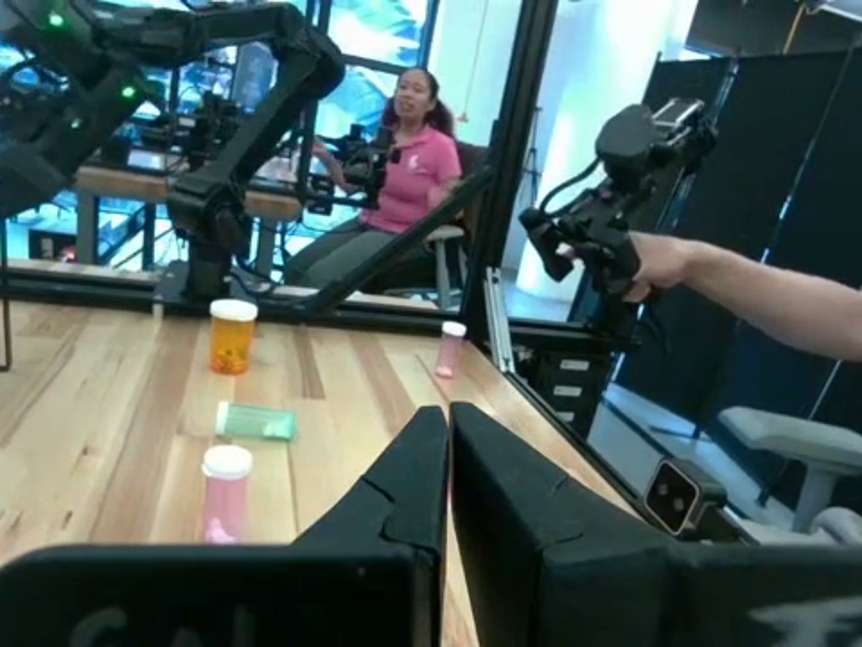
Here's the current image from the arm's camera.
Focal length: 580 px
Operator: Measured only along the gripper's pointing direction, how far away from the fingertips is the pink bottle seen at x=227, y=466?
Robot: Roughly 18.7 cm.
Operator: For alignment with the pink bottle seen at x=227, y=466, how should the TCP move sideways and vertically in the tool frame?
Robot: Left: 10.4 cm, then down: 13.1 cm.
